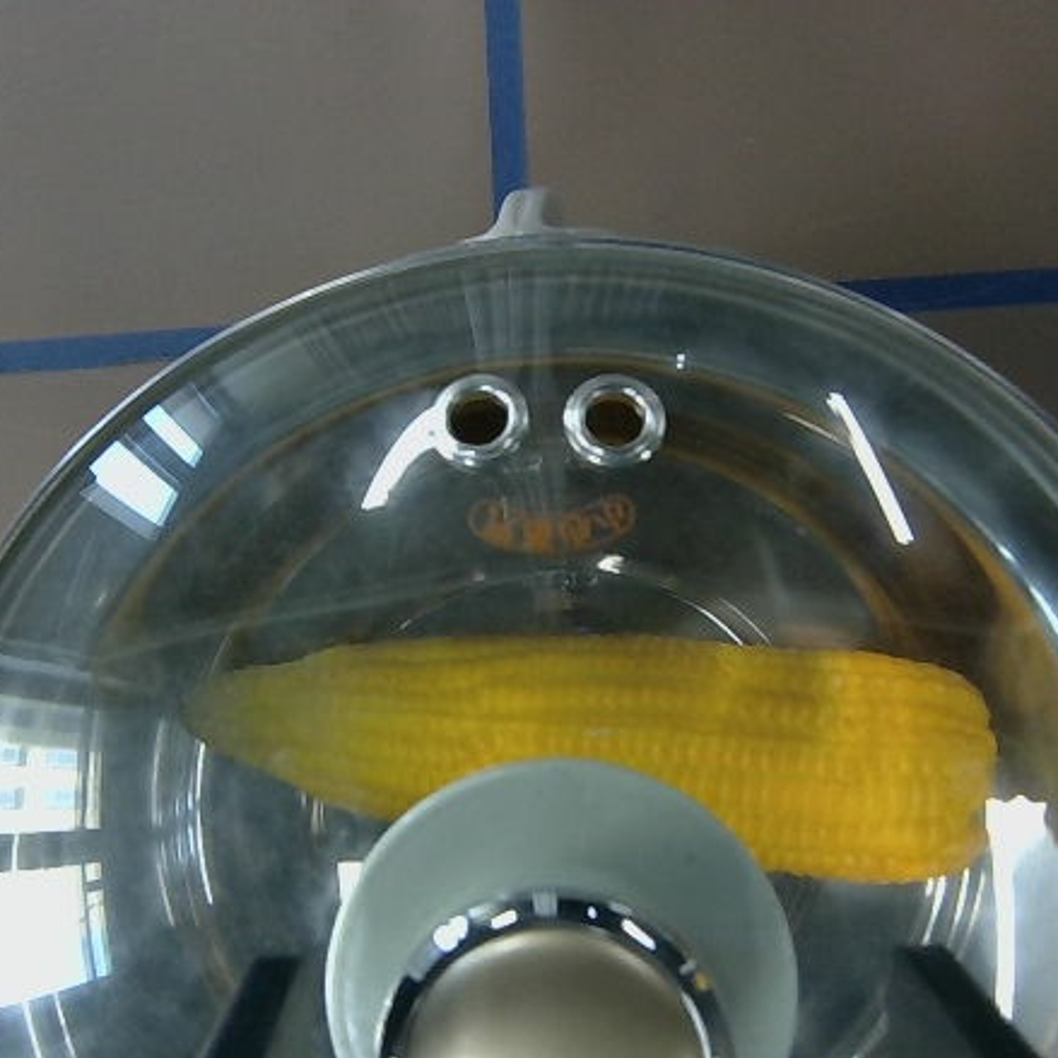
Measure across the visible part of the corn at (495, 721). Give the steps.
Physical size ≈ 16.9 cm
Opposite edges: (204, 686), (991, 782)
Size in the image = √((991 − 204)² + (782 − 686)²) = 793 px
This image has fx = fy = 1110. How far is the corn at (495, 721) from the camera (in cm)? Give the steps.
Distance = focal length × physical size ÷ size in the image = 1110 × 16.9 ÷ 793 = 23.7 cm
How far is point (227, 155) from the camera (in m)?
0.329
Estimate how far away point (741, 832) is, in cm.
23.4
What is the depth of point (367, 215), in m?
0.328
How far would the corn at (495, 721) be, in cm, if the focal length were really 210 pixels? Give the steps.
Distance = focal length × physical size ÷ size in the image = 210 × 16.9 ÷ 793 = 4.5 cm
